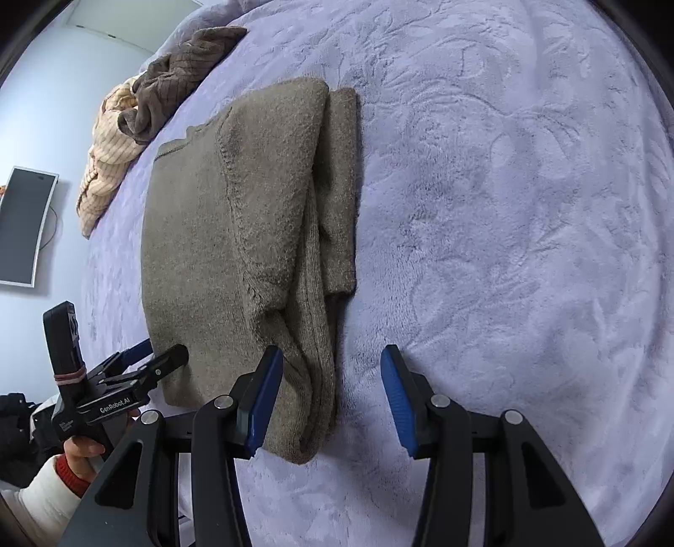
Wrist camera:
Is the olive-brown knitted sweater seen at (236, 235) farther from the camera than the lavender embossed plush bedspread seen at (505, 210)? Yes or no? yes
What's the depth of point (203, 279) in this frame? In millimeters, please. 171
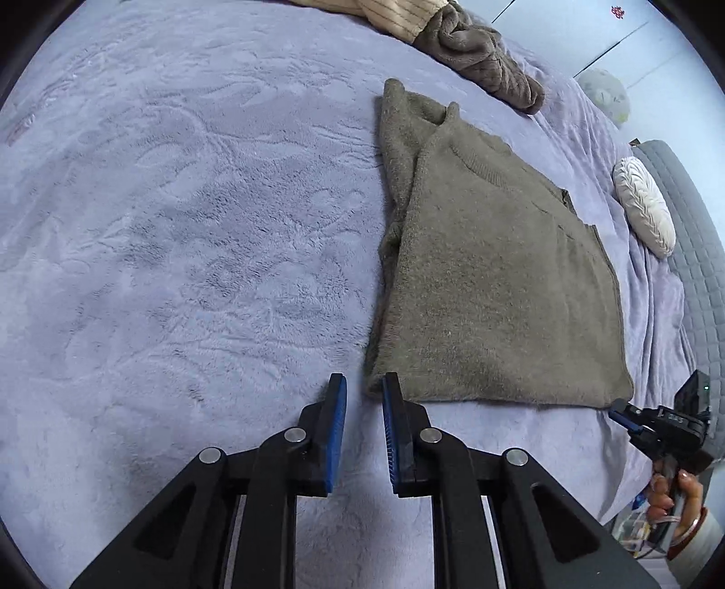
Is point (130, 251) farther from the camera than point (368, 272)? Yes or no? no
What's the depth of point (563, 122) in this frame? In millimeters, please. 531
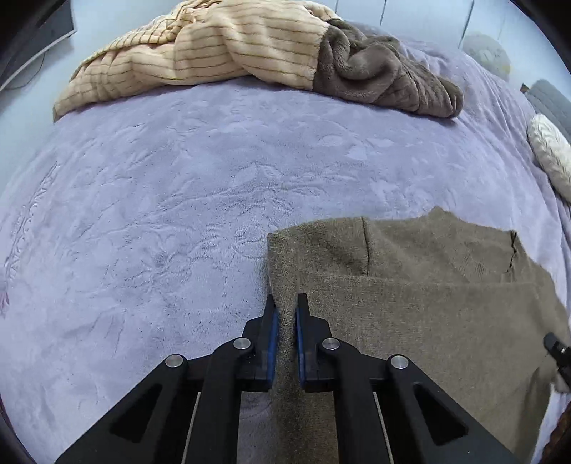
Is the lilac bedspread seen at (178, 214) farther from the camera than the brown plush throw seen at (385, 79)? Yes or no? no
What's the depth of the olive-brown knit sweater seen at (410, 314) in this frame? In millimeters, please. 130
